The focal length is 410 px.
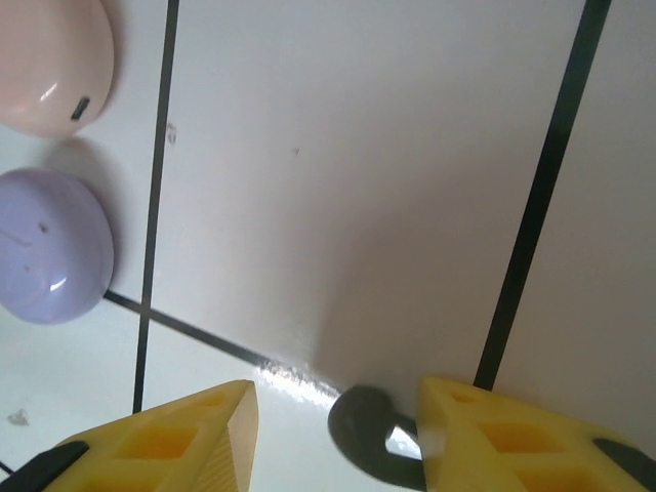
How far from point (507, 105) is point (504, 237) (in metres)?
0.026

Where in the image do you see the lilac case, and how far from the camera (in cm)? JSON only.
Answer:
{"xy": [51, 247], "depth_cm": 11.4}

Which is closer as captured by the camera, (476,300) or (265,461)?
(476,300)

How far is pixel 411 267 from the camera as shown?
3.59 inches

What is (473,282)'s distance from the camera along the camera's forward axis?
3.39 inches

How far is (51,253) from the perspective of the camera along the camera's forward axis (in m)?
0.114

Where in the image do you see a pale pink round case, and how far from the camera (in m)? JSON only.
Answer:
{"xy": [46, 56], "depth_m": 0.107}

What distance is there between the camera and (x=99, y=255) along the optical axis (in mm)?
121

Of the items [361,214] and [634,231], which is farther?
[361,214]

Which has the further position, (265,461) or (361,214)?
(265,461)

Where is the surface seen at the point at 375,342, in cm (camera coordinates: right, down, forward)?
(1.1, 2.2, 9.7)

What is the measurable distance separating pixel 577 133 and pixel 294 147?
0.197 ft

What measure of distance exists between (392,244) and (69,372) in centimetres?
13.4

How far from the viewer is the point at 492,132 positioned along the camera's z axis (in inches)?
3.18

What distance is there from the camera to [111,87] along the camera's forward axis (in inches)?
4.78

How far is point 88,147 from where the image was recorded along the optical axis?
0.423ft

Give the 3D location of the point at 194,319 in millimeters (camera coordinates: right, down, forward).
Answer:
(-40, 21, 120)

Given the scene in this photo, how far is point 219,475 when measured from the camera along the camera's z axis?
0.218 ft
